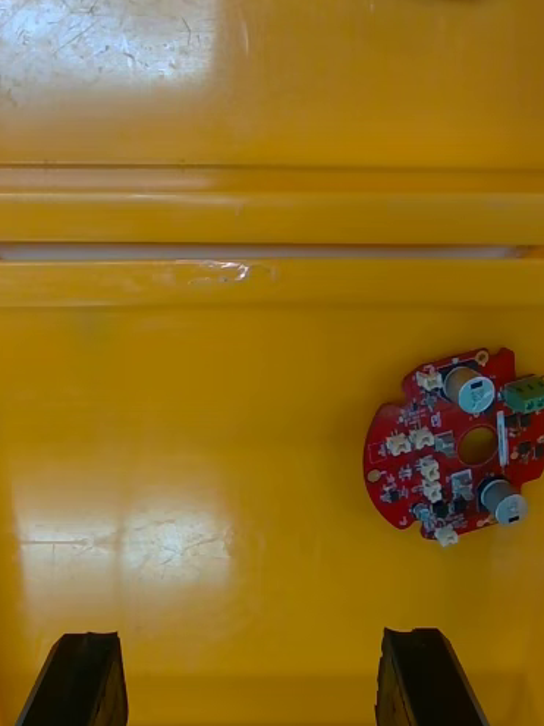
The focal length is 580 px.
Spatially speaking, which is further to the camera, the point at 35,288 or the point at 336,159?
the point at 336,159

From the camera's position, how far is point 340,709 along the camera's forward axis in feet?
1.08

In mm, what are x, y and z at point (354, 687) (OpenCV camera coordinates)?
(47, 185, 323)

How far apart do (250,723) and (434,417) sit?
0.22 m

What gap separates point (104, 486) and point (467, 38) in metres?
0.24

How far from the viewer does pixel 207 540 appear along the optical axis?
286mm

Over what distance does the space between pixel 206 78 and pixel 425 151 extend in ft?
0.29

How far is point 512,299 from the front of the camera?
18.2cm

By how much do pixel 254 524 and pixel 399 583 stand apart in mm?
84

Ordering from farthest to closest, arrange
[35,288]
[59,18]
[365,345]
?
[365,345] → [59,18] → [35,288]

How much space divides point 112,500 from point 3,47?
0.643 feet

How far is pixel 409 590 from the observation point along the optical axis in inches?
11.82

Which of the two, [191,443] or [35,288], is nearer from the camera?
[35,288]

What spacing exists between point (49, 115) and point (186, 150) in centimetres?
5.4

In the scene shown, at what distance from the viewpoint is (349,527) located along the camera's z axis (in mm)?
285

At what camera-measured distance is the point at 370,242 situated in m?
0.17

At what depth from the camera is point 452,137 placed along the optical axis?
0.23 metres

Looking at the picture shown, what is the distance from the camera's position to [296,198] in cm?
17.0

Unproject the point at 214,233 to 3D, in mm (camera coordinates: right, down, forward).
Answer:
(-17, -38, 172)

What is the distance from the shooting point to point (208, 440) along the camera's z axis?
0.27 m

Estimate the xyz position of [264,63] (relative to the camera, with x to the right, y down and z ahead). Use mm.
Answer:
(-3, -111, 215)

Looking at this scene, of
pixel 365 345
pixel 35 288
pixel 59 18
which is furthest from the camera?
pixel 365 345

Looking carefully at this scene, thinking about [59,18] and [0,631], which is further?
[0,631]
